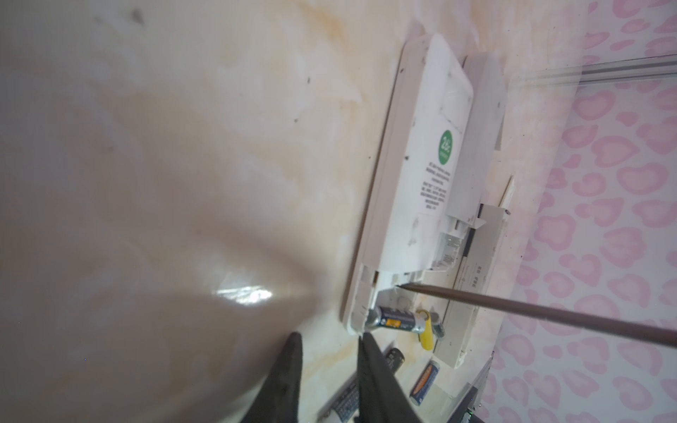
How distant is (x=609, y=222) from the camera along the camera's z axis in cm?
56.4

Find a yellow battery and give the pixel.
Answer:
[426,331]

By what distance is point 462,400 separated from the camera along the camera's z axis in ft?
1.511

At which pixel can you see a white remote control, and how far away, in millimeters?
(413, 183), 104 millimeters

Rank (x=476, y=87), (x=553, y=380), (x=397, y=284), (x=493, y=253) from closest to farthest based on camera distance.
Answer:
1. (x=397, y=284)
2. (x=476, y=87)
3. (x=493, y=253)
4. (x=553, y=380)

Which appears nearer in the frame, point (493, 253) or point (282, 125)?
point (282, 125)

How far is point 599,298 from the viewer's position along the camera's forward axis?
561 mm

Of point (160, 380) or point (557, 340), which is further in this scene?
point (557, 340)

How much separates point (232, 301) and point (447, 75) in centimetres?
11.9

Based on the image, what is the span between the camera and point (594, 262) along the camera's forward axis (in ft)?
1.878

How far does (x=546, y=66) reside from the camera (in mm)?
303

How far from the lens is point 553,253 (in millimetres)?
621

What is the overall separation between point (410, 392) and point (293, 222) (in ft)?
0.735

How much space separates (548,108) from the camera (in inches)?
14.79

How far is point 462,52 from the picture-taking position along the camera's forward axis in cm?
14.0

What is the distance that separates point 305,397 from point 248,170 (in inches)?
4.04

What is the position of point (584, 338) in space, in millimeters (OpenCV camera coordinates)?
(613, 286, 568)

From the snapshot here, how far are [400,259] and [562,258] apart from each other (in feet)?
2.503

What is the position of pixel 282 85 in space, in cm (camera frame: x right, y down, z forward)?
(-1.4, -3.5, 6.9)
